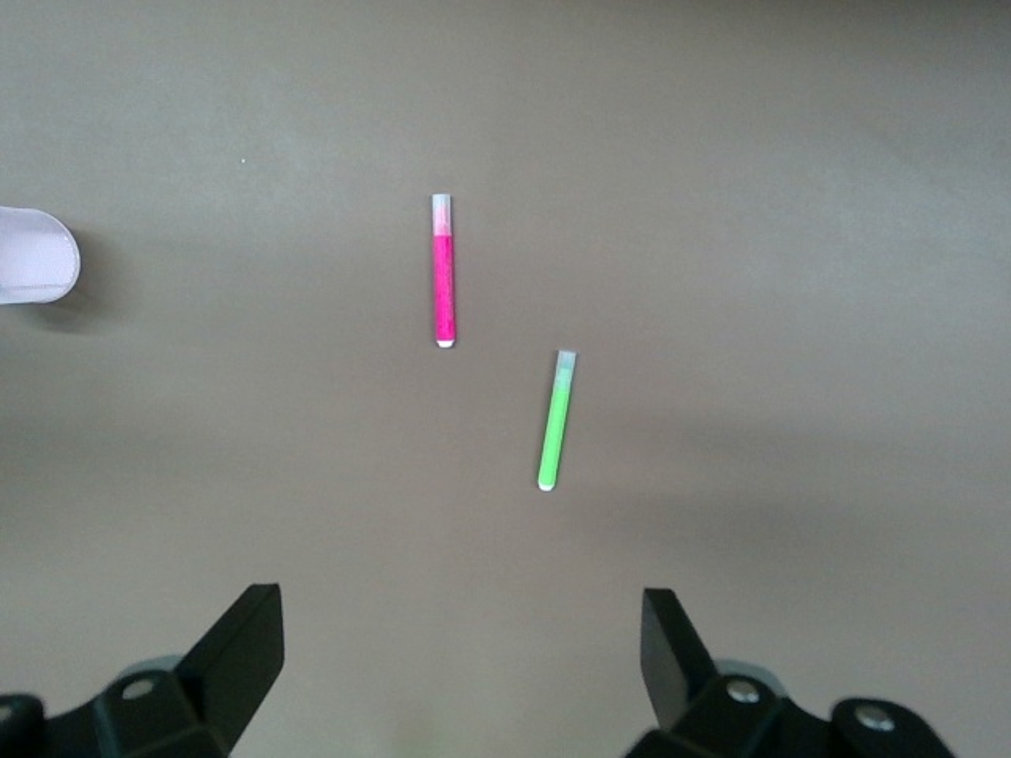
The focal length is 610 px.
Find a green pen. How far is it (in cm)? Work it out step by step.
Location: (566, 359)
Opposite edges: (545, 490), (567, 351)
Size in pixels = sqrt((567 - 545)**2 + (490 - 351)**2) = 141 px
True size ~ 13.4 cm
Distance from the camera = focal length * true size / size in pixels = 610 * 13.4 / 141 = 58.0 cm
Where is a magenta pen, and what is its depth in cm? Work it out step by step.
Location: (439, 201)
Opposite edges: (440, 194), (445, 346)
Size in pixels = sqrt((445 - 440)**2 + (346 - 194)**2) = 152 px
True size ~ 13.3 cm
Distance from the camera = focal length * true size / size in pixels = 610 * 13.3 / 152 = 53.4 cm
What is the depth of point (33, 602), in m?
0.607
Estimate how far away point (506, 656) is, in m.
0.617
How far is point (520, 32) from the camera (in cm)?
50.9
